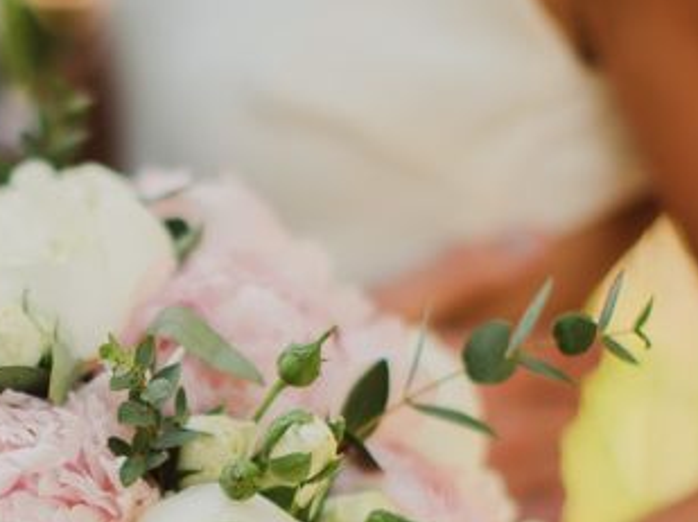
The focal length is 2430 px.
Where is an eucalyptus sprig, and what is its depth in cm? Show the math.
Position in the image: (495, 360)
Edges: (344, 414), (651, 308)
Apparent size = √((651 - 344)² + (414 - 308)²) = 325 px
Physical size ≈ 8.7 cm
Depth = focal length × physical size / apparent size = 2430 × 8.7 / 325 = 65.0 cm
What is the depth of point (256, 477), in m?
0.610
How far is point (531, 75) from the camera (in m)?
0.821
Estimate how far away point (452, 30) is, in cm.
83.8
